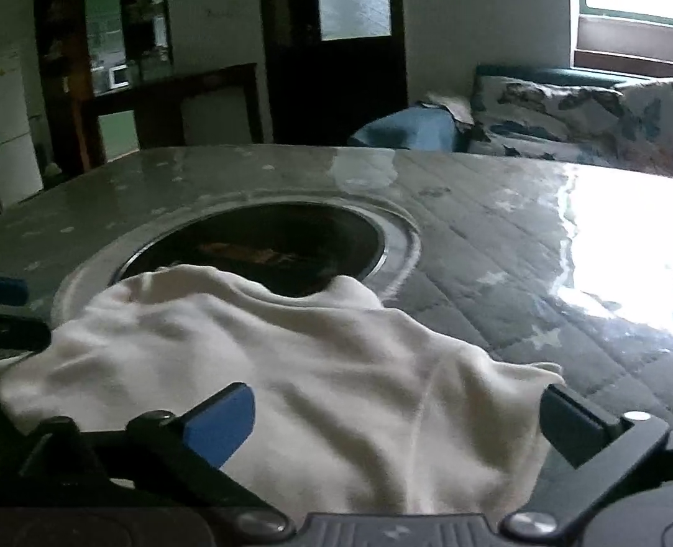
What's the distance to the table at (x=645, y=281) from the camera position? [cm] Number only. Answer: 27.5
Looking at this photo, what's the depth of the dark door at (x=335, y=2)? [cm] Number only. Answer: 244.5
Could you work out the distance between the table at (x=645, y=281) and the dark door at (x=335, y=2)? [cm] Number only. Answer: 273.1
Let me check the distance from the garment at (x=285, y=362) to the spot at pixel (x=407, y=429). [cm] Number only. Answer: 7.4
Camera-to-spot at pixel (x=407, y=429) range? [cm] Number only. Answer: 16.7
Is the distance from the camera to the garment at (x=285, y=362) greater than the distance to the spot at pixel (x=571, y=508)? Write 1 for yes and 0 for no. Answer: 1
Let me check the distance from the spot at pixel (x=326, y=293) to the spot at pixel (x=626, y=363). [cm] Number only. Answer: 17.2
